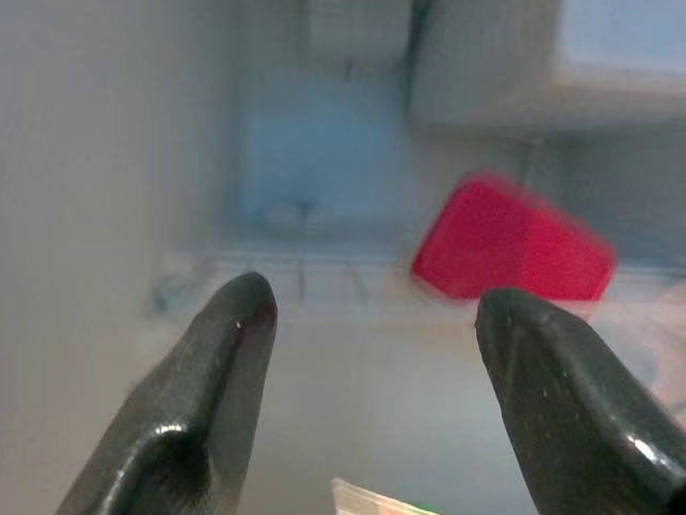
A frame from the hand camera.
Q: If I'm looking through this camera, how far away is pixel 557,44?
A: 180 millimeters
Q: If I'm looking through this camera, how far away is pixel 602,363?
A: 65 millimeters
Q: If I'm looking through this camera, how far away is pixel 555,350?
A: 69 millimeters
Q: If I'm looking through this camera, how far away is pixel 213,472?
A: 62 millimeters
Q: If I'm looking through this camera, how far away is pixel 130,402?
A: 65 millimeters
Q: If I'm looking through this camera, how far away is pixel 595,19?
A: 178 millimeters
